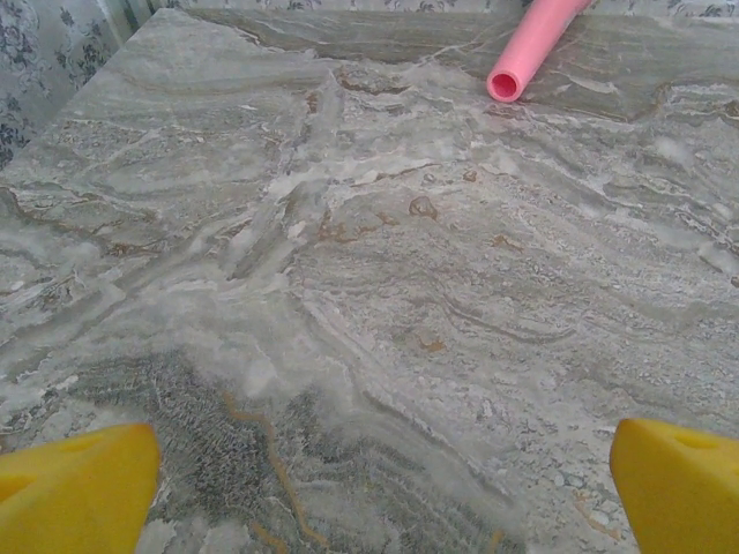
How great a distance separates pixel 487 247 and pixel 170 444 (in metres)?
0.149

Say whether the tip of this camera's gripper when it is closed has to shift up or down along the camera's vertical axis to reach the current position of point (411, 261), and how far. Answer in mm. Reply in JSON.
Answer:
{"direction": "up", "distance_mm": 42}

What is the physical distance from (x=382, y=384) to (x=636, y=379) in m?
0.092

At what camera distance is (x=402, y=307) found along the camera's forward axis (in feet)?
0.609

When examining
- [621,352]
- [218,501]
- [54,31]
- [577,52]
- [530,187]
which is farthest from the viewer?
[54,31]

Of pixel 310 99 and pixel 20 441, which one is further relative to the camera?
pixel 310 99

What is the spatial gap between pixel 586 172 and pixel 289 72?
0.662 feet

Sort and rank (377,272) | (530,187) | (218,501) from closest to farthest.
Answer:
(218,501), (377,272), (530,187)

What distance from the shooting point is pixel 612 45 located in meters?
0.311

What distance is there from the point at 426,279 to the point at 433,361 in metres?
0.039

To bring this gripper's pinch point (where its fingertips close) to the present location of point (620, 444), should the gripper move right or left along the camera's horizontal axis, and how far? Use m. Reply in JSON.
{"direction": "right", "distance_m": 0.048}

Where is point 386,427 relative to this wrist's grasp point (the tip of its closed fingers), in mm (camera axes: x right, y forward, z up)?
(2, 63, -16)

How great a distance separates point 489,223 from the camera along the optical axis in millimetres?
213

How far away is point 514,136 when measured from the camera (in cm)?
25.2

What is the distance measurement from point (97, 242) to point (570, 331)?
21.6 centimetres

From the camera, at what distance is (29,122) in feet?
1.071

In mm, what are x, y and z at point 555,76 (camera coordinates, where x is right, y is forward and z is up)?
(116, 289, 129)

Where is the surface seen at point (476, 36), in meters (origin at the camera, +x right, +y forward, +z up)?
(0.073, 0.327, 0.175)

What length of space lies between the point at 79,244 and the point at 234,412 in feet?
0.411

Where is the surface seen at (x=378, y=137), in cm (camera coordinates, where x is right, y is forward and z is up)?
(0.2, 25.7, 7.9)

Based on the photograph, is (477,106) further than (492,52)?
No

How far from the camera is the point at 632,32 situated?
1.056 ft

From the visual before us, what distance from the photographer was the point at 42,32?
0.333m

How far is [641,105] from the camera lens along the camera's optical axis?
10.47 inches

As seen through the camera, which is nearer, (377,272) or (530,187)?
(377,272)

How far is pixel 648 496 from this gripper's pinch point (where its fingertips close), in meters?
0.050

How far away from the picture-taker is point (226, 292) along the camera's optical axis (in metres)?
0.194
